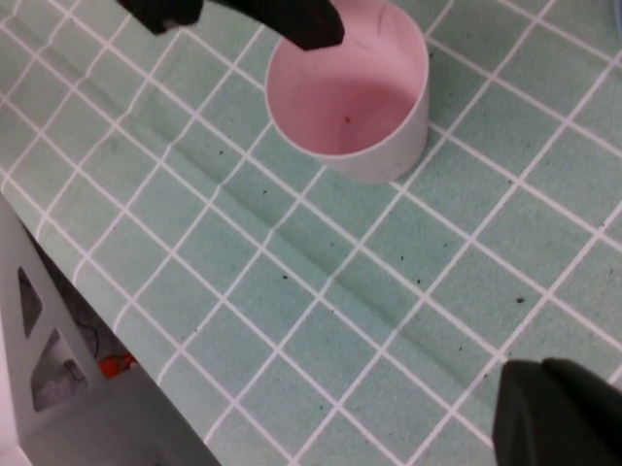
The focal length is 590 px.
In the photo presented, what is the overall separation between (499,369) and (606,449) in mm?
234

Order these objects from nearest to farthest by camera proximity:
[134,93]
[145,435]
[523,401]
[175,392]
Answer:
[523,401]
[175,392]
[134,93]
[145,435]

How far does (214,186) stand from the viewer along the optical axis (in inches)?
14.81

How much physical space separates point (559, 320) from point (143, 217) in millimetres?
257

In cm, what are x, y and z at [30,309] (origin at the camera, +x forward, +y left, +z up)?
(49.6, 22.9, -5.7)

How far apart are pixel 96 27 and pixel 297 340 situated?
0.892 feet

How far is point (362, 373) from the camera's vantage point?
0.328 meters

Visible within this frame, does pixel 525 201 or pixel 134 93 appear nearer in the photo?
pixel 525 201

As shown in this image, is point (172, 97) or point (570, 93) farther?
point (172, 97)

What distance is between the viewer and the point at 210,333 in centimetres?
36.0

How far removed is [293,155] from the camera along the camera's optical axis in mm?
368

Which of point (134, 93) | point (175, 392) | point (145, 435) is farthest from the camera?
point (145, 435)

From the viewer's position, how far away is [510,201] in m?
0.322

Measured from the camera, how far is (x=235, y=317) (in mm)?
357

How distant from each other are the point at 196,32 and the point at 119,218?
13.7cm

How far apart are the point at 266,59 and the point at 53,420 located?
37.5 cm

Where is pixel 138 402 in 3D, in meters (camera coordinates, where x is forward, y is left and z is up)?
(0.621, 0.173, -0.170)

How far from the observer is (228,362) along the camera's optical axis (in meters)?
0.353

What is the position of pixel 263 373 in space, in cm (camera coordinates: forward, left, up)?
(34.5, 2.3, -7.8)

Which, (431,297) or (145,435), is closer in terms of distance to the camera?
(431,297)

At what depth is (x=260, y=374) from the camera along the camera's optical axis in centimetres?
34.6

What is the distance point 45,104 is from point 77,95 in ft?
0.091

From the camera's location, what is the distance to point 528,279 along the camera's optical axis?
0.310 meters
